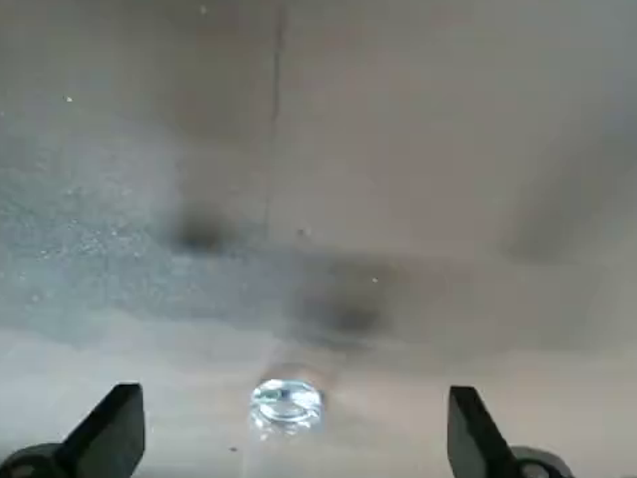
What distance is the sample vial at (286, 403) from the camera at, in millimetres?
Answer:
About 202 mm from the camera.
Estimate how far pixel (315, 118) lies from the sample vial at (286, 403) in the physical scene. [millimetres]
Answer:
It's about 124 mm.
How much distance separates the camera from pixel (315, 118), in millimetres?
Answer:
Looks like 119 mm.
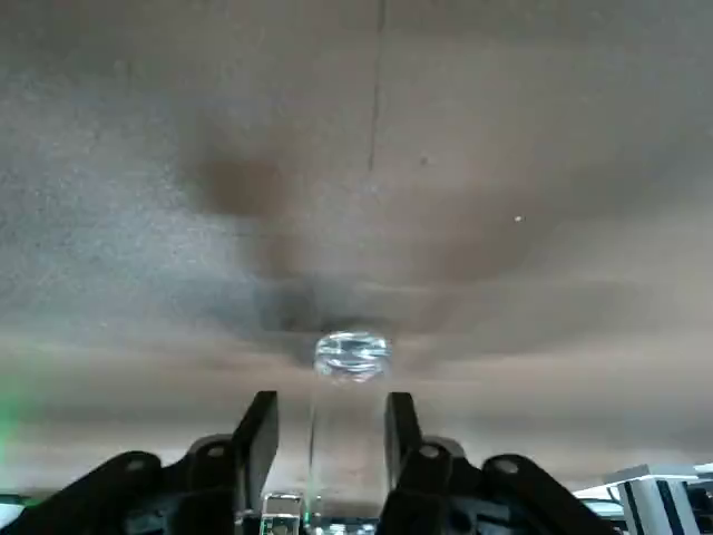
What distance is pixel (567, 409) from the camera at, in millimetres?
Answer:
About 229 mm from the camera.
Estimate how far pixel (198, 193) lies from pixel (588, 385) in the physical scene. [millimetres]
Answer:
It's about 186 mm.
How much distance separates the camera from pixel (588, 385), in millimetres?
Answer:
Looks like 195 mm.
